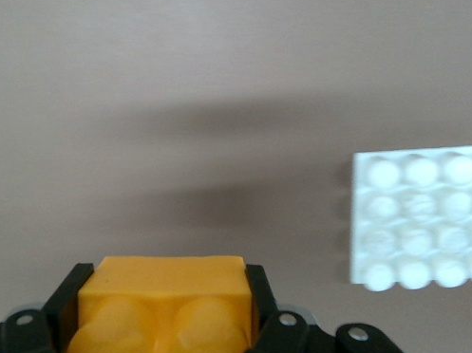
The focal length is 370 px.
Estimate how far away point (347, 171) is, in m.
0.328
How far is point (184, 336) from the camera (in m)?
0.115
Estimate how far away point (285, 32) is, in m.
0.304
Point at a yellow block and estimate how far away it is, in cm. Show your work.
Position in the image: (149, 310)
Edges: (79, 310), (250, 310)
Size in pixels = 250 - 79 = 171 px
Physical size ≈ 6.2 cm
Distance = focal length * physical size / size in pixels = 370 * 6.2 / 171 = 13.4 cm
